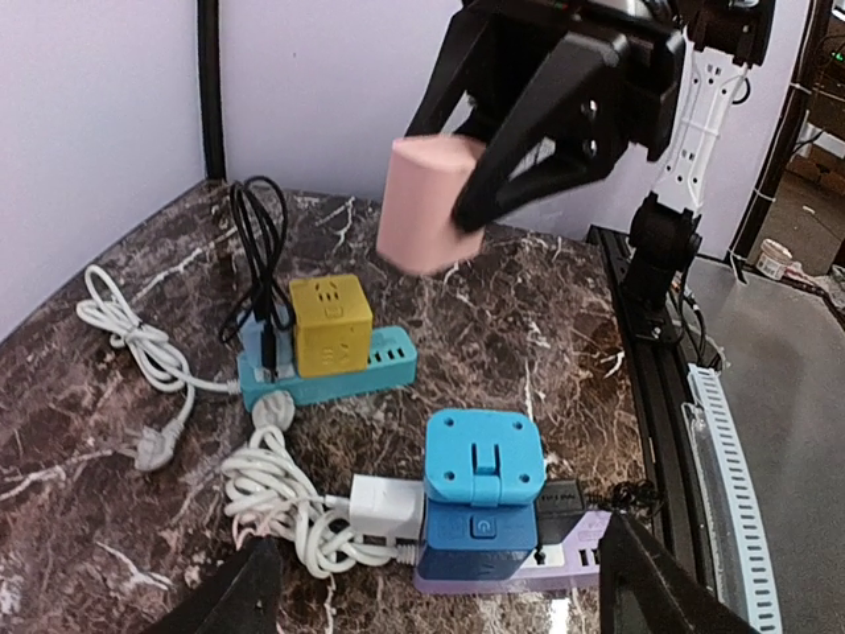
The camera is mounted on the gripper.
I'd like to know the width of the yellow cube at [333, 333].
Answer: 5.9 centimetres
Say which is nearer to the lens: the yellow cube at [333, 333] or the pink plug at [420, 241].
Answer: The pink plug
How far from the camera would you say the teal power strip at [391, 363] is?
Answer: 39.5 centimetres
